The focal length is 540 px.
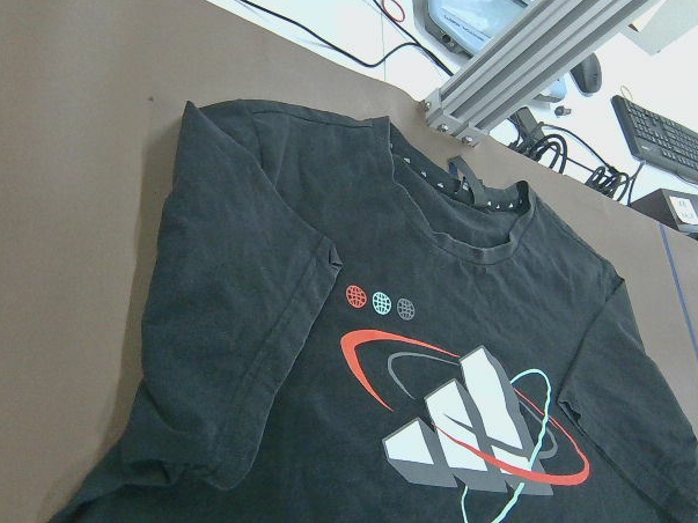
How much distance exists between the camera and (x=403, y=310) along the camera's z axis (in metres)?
0.419

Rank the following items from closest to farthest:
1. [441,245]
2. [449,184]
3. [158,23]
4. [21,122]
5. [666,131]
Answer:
[21,122] < [158,23] < [441,245] < [449,184] < [666,131]

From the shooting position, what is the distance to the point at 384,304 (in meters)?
0.411

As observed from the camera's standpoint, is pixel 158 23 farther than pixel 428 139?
No

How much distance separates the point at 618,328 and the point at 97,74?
20.54 inches

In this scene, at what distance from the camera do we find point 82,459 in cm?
26.7

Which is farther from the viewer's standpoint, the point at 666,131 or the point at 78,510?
the point at 666,131

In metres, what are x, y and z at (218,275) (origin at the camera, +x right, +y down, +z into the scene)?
(-0.079, 0.009, 0.328)

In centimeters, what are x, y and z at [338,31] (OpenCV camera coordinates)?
(-1.3, -29.3, 69.1)

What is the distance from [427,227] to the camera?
466 millimetres

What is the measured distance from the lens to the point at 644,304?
63.5 centimetres

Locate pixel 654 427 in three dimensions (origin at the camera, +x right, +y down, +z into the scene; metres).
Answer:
(0.291, 0.158, 0.505)

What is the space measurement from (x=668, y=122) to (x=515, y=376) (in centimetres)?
101.8

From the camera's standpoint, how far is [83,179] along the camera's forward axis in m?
0.323

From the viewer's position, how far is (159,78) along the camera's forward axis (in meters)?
0.382

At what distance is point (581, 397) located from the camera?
19.33 inches

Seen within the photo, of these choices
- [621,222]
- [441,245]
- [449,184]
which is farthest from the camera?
[621,222]

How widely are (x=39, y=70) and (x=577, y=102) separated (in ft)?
3.063

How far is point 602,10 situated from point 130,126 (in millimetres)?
358

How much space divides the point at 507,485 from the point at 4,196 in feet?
1.278

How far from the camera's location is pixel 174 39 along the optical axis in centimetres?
40.2

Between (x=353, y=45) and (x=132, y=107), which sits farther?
(x=353, y=45)

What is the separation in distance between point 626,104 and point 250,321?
1.055m
